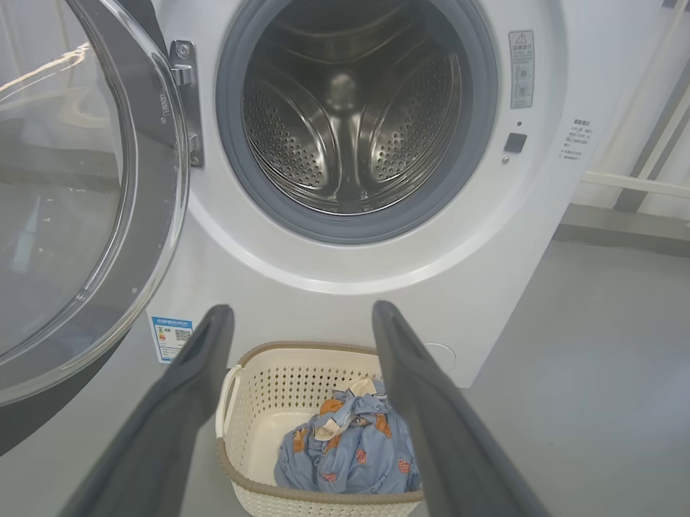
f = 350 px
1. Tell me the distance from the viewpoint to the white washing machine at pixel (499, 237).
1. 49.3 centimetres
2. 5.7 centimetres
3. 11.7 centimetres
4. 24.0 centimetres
1
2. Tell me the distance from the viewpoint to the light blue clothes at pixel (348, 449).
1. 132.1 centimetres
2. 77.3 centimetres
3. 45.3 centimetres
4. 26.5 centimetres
3
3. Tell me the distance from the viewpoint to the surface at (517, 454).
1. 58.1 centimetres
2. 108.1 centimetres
1
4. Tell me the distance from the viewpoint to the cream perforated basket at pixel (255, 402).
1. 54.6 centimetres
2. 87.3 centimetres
1
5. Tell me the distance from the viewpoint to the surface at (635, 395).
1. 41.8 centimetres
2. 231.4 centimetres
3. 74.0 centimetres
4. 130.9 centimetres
3
